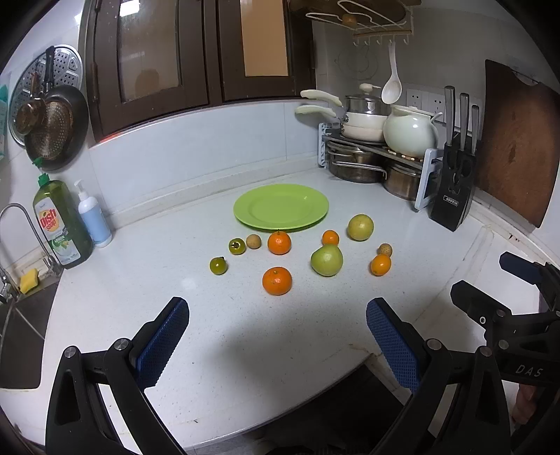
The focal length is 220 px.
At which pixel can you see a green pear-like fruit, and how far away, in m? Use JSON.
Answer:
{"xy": [327, 260], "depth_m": 0.307}

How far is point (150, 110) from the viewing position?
45.4cm

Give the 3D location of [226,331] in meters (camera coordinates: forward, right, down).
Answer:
(0.260, -0.067, 0.123)

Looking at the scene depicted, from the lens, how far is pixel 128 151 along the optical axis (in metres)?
0.434

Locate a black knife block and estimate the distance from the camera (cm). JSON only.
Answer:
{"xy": [453, 196], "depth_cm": 37.7}

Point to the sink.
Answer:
[18,315]

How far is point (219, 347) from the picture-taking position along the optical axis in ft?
0.787

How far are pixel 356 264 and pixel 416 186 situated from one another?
34.8 cm

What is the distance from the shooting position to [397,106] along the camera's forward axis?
1.293 ft

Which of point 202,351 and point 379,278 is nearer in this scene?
point 202,351

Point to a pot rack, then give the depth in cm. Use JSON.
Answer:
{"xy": [432, 169], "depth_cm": 40.9}

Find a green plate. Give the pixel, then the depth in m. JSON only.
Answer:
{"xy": [281, 207], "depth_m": 0.509}

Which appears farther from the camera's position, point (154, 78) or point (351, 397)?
point (154, 78)

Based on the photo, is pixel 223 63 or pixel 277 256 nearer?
pixel 277 256

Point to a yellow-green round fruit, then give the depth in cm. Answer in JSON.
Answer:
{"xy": [361, 227], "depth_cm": 37.3}

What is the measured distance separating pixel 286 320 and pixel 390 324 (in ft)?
0.684

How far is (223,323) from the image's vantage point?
270 millimetres

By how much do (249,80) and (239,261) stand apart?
0.569 m

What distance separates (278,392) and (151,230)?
0.463 metres

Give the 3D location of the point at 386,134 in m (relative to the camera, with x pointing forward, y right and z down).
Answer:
(0.470, 0.288, -0.275)

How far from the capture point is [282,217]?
473 mm

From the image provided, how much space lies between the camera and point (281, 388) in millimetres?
195

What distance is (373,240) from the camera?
0.395 m
